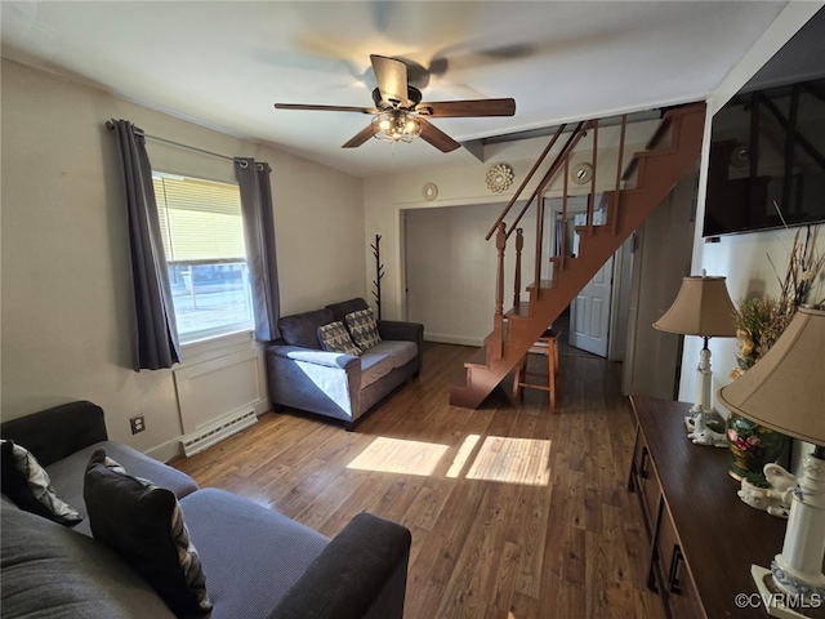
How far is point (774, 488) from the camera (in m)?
1.035
